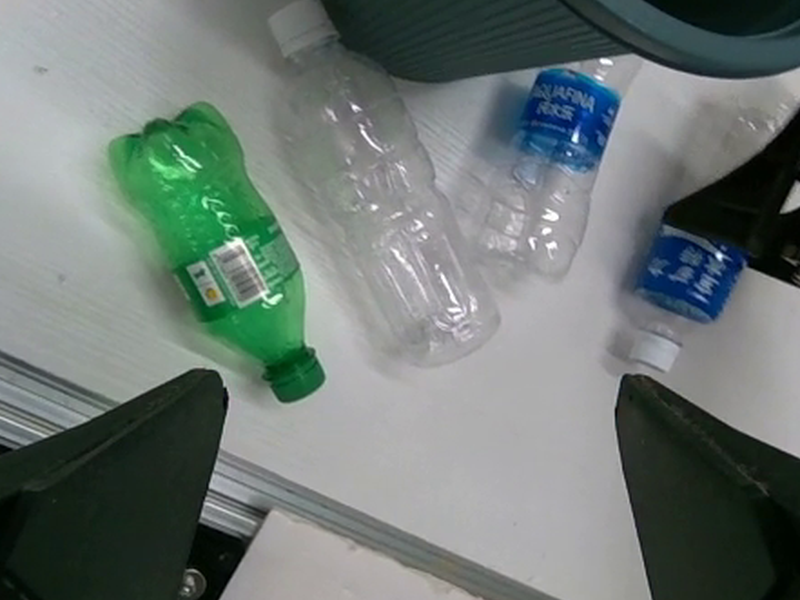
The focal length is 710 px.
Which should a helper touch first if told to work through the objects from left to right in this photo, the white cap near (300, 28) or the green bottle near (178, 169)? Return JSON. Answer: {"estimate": "the green bottle"}
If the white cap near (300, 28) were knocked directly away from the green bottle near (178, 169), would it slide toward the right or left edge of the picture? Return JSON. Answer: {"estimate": "right"}
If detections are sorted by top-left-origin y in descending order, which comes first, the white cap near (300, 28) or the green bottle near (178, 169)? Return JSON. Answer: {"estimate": "the green bottle"}
